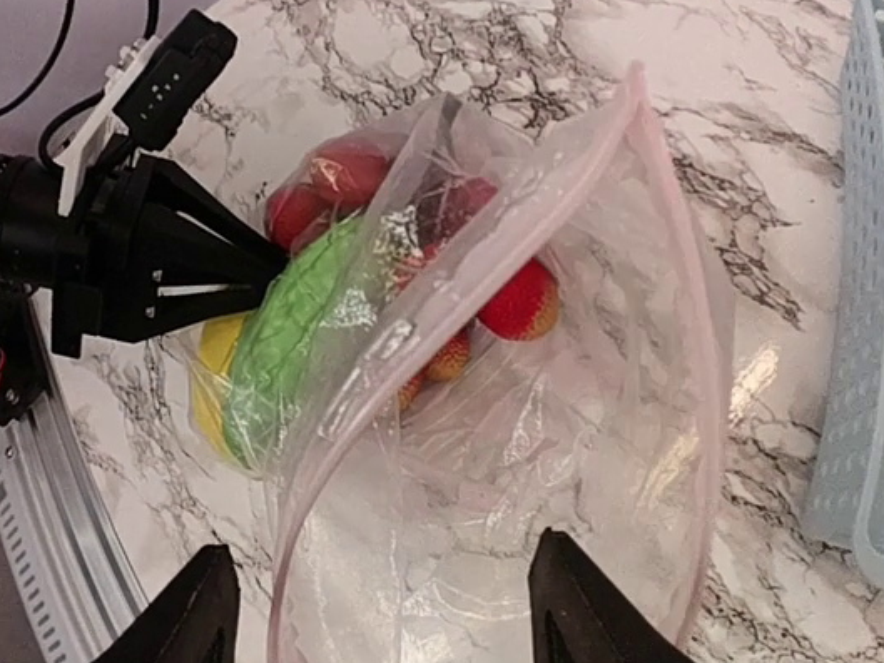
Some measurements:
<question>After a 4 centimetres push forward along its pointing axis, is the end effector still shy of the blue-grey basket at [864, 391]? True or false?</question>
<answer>true</answer>
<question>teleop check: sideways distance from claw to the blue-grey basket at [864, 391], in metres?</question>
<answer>0.182 metres right</answer>
